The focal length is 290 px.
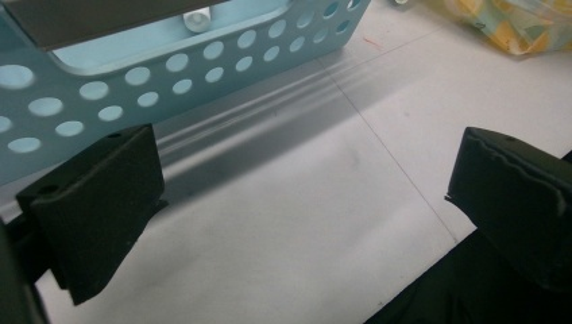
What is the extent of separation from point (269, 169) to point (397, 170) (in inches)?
2.55

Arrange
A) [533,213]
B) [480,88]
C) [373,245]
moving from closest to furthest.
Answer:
[533,213] → [373,245] → [480,88]

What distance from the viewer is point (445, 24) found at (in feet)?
0.66

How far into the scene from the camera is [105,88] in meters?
0.10

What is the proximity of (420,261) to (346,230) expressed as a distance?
1.41 inches

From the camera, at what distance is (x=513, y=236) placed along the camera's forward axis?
6.5cm

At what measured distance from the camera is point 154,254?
0.372 ft

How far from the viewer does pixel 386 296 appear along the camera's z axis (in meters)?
0.12

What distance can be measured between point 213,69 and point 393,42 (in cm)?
12.3

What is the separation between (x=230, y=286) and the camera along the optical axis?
0.11m

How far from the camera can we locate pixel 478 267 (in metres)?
0.13

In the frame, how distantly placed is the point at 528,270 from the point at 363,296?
6.8 cm

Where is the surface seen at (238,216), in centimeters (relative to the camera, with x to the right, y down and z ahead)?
(-2.0, 2.3, 12.4)

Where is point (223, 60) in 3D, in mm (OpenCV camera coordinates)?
(-25, -42, 120)

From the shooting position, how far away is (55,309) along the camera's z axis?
96 millimetres

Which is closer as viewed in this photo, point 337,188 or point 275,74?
point 337,188

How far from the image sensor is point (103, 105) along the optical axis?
104 mm

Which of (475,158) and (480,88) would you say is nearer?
(475,158)

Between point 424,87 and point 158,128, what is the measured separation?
0.15 m

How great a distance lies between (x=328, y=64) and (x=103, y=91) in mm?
116

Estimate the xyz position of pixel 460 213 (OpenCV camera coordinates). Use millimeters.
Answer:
(87, 26, 143)

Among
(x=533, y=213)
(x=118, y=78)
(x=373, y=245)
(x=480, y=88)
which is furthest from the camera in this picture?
(x=480, y=88)

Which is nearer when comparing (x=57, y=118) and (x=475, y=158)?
(x=475, y=158)
